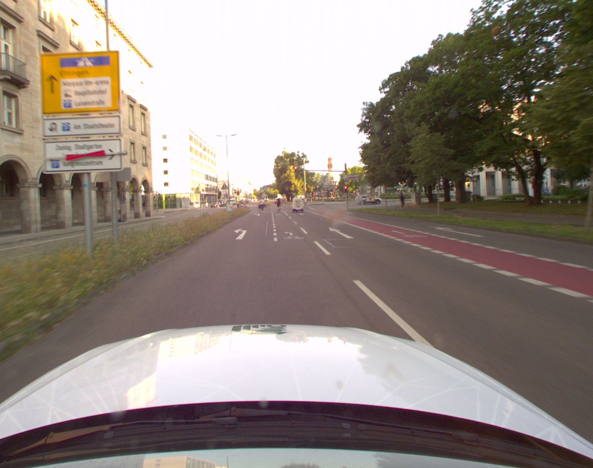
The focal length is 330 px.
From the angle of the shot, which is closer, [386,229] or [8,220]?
[386,229]

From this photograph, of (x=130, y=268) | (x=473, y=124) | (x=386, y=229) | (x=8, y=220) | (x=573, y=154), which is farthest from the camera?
(x=473, y=124)

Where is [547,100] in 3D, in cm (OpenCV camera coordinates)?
(969, -522, 1395)

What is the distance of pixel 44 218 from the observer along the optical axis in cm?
2569

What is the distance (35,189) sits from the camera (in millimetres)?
20070

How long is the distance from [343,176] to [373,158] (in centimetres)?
1394

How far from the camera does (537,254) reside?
967cm

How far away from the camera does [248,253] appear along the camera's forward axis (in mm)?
9704

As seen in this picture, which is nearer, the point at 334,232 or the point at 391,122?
the point at 334,232

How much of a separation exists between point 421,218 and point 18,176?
2644 centimetres

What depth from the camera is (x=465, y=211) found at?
91.0 feet

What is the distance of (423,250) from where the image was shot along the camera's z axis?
33.8ft

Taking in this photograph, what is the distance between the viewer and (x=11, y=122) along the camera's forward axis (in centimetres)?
1821

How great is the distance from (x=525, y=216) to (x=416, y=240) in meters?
12.2

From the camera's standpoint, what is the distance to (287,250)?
10277 mm

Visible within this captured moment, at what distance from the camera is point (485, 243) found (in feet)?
38.6

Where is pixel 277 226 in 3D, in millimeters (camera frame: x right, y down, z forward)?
(-1214, -451, 19177)

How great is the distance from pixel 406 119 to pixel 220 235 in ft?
65.9

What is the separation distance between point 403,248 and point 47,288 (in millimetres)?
9079

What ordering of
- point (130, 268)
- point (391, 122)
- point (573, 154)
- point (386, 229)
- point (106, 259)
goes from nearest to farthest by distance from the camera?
point (106, 259), point (130, 268), point (573, 154), point (386, 229), point (391, 122)

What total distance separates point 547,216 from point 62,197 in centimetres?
3142

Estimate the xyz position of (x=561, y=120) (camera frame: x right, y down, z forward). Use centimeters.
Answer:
(955, -417, 1317)

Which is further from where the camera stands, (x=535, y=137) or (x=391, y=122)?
(x=391, y=122)
